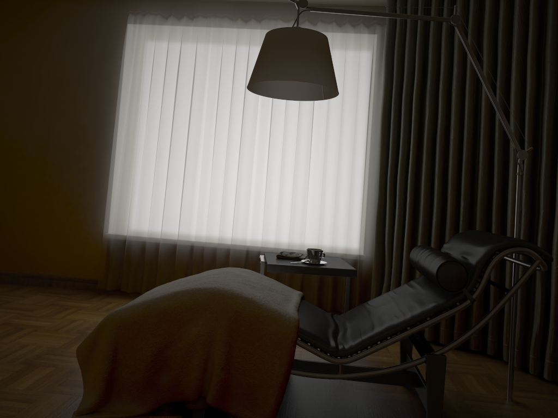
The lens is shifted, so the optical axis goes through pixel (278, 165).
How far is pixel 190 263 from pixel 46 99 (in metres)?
1.86

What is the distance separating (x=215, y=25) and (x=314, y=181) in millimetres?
1485

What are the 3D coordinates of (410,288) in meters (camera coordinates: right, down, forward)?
(0.62, 0.58, 2.26)

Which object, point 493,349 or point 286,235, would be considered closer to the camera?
point 493,349

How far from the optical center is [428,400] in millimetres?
1809

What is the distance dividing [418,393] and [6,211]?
11.7 feet

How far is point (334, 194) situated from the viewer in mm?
3732

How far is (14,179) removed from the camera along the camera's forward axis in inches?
160

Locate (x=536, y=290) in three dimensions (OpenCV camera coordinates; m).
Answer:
(1.44, 0.70, 2.69)

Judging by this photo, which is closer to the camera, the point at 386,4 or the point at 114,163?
the point at 386,4

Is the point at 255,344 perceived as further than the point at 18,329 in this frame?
No

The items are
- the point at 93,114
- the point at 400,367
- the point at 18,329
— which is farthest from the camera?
the point at 93,114

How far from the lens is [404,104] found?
3467mm

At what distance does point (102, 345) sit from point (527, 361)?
2.31m

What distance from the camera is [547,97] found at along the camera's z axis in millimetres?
2751

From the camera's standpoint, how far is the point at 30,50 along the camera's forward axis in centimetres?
412

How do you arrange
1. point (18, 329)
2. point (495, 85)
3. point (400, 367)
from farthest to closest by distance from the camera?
point (495, 85) > point (18, 329) > point (400, 367)

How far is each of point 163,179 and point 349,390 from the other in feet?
7.35

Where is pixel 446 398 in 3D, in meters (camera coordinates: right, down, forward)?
(0.79, 1.10, 2.27)

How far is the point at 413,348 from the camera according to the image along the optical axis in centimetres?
303

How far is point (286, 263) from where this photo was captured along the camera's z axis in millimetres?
2715

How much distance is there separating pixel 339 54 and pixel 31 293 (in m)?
3.03

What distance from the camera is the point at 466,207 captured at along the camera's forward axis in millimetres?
3083
